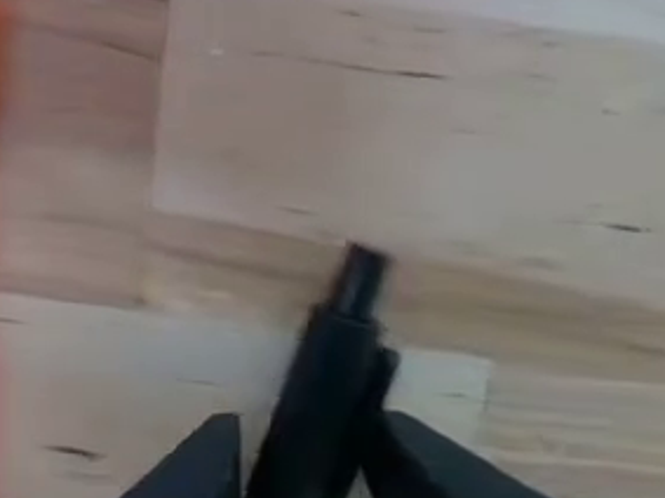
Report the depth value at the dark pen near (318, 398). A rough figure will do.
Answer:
roughly 10 centimetres
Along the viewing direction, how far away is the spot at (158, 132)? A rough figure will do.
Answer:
roughly 10 centimetres
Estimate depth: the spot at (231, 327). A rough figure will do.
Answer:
roughly 10 centimetres
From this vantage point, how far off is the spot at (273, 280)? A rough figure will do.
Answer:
roughly 10 centimetres
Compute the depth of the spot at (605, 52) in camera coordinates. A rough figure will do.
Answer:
roughly 10 centimetres
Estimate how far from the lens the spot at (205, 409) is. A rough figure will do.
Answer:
roughly 11 centimetres
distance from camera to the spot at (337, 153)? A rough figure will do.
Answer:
roughly 10 centimetres
